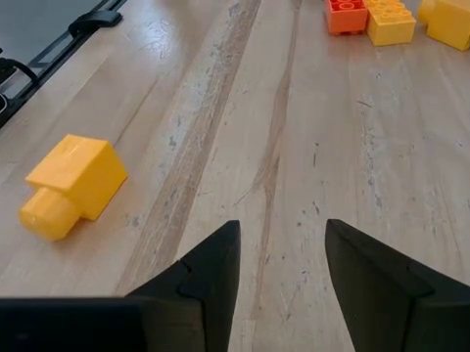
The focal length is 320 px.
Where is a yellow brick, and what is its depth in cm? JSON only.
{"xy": [76, 177], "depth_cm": 17.0}
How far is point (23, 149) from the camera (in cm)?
23.8
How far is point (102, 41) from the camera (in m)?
0.344
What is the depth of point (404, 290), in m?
0.061
